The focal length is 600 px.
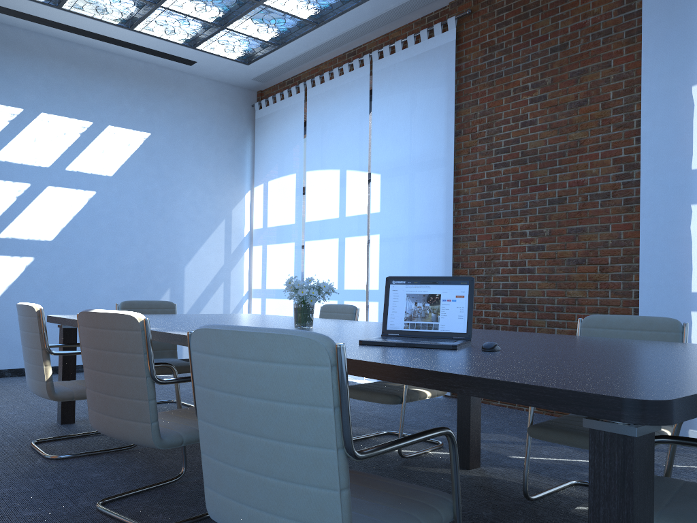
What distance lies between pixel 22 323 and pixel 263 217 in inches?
202

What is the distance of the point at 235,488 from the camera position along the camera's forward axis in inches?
61.8

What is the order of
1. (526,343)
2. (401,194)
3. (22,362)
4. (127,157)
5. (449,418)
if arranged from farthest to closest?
(127,157)
(22,362)
(401,194)
(449,418)
(526,343)

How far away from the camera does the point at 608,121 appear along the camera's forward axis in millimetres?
4842

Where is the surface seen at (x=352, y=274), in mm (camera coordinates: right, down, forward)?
(44, -135, 7093)

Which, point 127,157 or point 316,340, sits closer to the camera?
point 316,340

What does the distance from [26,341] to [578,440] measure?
10.3ft

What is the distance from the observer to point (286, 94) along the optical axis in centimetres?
821

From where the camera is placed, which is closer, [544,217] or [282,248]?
[544,217]

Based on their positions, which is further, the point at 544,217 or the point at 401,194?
the point at 401,194

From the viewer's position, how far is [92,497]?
293cm

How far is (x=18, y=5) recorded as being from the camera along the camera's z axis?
251 inches

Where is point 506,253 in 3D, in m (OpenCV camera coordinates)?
(1.45, -0.29, 5.55)

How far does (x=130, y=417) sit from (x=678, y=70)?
433 centimetres

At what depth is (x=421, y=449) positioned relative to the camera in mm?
3970

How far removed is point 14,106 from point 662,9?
661 centimetres

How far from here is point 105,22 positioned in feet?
22.2

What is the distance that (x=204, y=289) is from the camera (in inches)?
332

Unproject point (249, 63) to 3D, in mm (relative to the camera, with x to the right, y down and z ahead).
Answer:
(-1297, -2905, 7899)

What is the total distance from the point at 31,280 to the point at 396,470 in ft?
17.8

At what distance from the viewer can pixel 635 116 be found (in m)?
4.67

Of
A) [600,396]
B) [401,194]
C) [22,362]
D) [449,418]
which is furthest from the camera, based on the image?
[22,362]

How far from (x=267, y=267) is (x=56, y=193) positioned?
2809 mm
